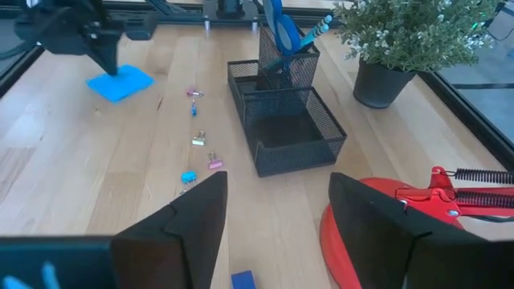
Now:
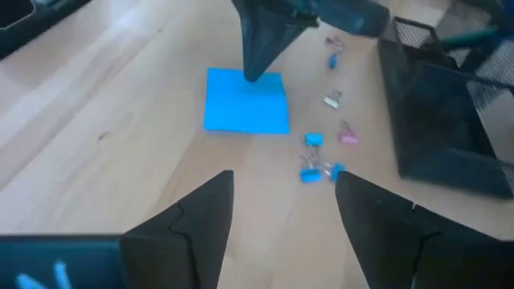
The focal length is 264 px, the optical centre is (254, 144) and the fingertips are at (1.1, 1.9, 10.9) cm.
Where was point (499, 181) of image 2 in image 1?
[327, 154]
